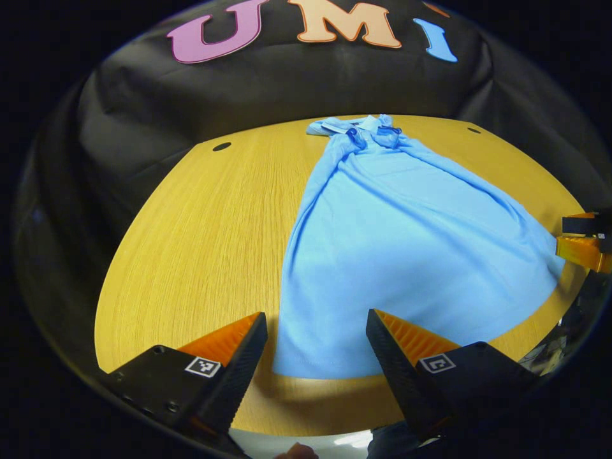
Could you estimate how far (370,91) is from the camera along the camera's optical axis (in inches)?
18.60

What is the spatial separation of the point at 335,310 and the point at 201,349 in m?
0.11

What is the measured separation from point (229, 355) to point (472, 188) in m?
0.35

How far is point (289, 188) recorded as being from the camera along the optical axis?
0.942 ft

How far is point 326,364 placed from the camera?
122 millimetres

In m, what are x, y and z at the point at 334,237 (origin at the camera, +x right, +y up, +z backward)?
(0.029, -0.009, -0.208)

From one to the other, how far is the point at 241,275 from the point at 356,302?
114 mm

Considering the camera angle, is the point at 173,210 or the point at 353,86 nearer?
the point at 173,210

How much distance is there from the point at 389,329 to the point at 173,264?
245 mm

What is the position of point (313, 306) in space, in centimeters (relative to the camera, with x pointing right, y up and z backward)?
(0.6, -7.4, -15.9)

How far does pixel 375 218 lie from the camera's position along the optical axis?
218 mm

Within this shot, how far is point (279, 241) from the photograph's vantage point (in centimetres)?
21.6

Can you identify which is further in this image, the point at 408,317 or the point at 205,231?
the point at 205,231

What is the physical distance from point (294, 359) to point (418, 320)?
0.11 m

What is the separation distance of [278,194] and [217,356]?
23.9 centimetres

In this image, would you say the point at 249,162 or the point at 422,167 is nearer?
the point at 422,167

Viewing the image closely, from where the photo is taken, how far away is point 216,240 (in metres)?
0.23

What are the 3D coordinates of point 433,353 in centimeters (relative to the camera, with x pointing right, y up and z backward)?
(6.5, -7.2, -7.0)

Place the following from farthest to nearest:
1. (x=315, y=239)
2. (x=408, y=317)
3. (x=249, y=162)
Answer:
(x=249, y=162) > (x=315, y=239) > (x=408, y=317)

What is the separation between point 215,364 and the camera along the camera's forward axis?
6.6 cm

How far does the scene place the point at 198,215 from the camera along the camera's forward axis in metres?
0.28

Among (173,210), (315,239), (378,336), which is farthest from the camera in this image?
(173,210)

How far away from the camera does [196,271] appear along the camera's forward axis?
201 millimetres
